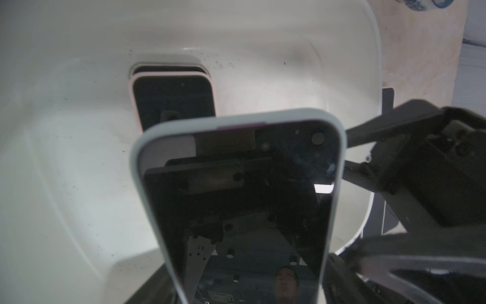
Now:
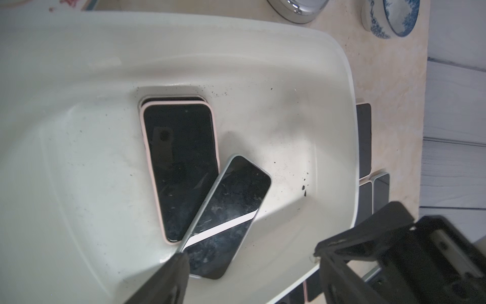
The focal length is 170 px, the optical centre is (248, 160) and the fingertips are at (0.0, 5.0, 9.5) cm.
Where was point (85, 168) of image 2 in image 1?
[73, 140]
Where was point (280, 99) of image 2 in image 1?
[291, 71]
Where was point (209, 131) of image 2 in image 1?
[209, 109]
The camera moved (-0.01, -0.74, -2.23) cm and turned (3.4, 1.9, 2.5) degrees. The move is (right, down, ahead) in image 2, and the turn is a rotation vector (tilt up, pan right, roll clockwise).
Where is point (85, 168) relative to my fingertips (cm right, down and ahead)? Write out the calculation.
Same point in image 1: (73, 140)
Lens distortion: small
With the camera's turn undone = (73, 140) rotated by (-3.4, -1.9, -2.5) degrees = (61, 158)
Shift in x = 61 − 85 = -24 px
Pixels from centre = 61 − 248 = -187 px
Depth = (focal length × move right − pixels from centre × move ahead) / shift = (170 × (-0.01) − (-187) × (-2.23)) / (-24) = (-1.7 − 417.01) / (-24) = -418.71 / (-24) = 17.4 cm
Right of the camera ≈ -16.8 cm
Down from the camera ≈ 0.7 cm
Offset = (right, down, depth) − fingertips = (-16.8, 0.7, 17.4) − (0.0, 5.0, 9.5) = (-16.8, -4.3, 7.9) cm
Between the fingers? no
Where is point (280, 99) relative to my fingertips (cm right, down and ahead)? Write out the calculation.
Same point in image 1: (291, 71)
Lens distortion: small, but non-square pixels can throw off triangulation
Depth by eye ≈ 26.5 cm
Right of the camera ≈ 4.9 cm
Down from the camera ≈ -8.9 cm
Offset = (right, down, depth) − fingertips = (4.9, -8.9, 26.5) − (0.0, 5.0, 9.5) = (4.9, -13.9, 17.0) cm
Between the fingers? no
